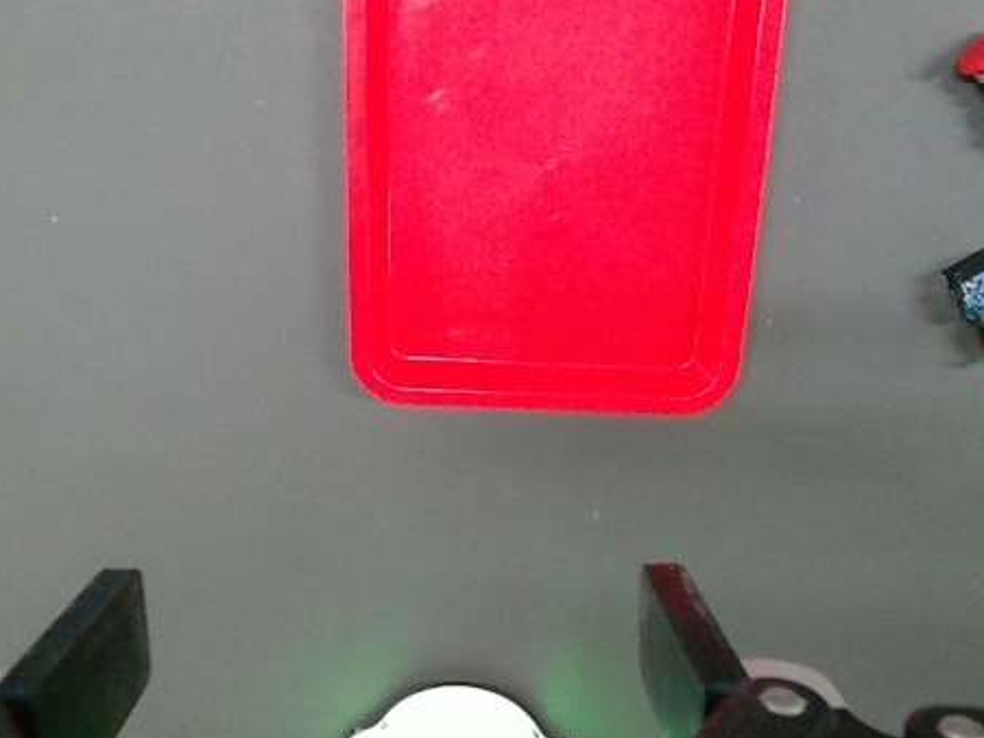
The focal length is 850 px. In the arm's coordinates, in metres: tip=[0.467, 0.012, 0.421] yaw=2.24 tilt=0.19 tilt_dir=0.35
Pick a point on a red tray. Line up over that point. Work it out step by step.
Red tray: pixel (561, 140)
Going straight down, the gripper lands at: (472, 225)
Gap right in the picture ≈ 0.059 m
Gap up in the picture ≈ 0.057 m
Picture right, in the arm's axes = (cos(yaw), sin(yaw)) = (cos(2.24), sin(2.24)) = (-0.620, 0.784)
Picture up, in the arm's axes = (-sin(yaw), cos(yaw)) = (-0.784, -0.620)
Move = gap right × picture right + gap up × picture up = 0.059 × (-0.620, 0.784) + 0.057 × (-0.784, -0.620) = (-0.081, 0.011) m
New position = tip + move = (0.467, 0.012) + (-0.081, 0.011) = (0.386, 0.023) m
Distance to move = √((-0.081)² + 0.011²) = 0.082 m
Lined up before the move (within 0.02 m)? 0.082 ≥ 0.02, so no
